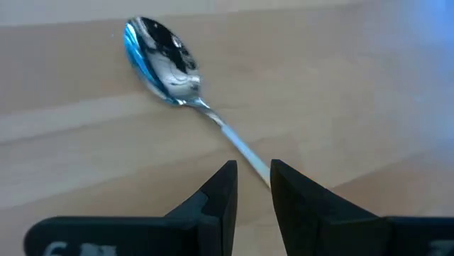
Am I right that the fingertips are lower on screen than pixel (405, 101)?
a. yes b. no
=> a.
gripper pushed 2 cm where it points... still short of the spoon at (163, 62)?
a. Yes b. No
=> a.
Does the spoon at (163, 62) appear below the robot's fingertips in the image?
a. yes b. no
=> b.
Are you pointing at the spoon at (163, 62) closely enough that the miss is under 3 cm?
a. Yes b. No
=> b.
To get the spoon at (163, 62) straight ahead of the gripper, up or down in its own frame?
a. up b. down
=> a.
